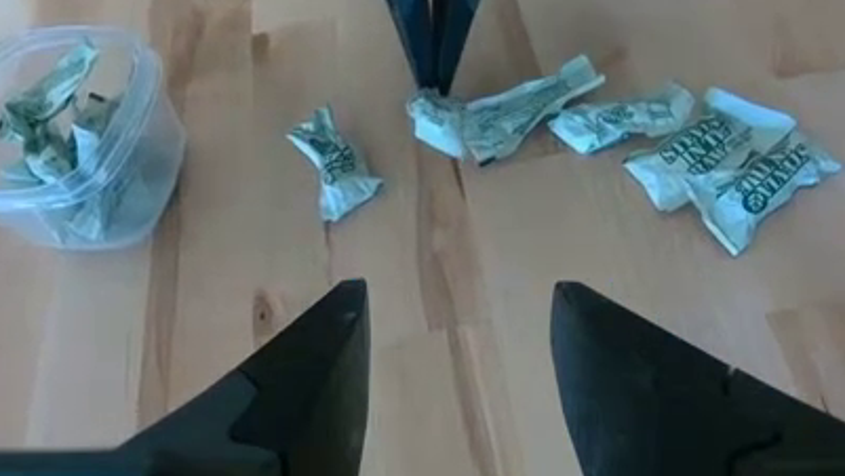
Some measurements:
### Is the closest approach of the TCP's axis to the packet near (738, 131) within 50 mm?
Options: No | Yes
No

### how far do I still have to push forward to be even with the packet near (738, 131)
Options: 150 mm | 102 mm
150 mm

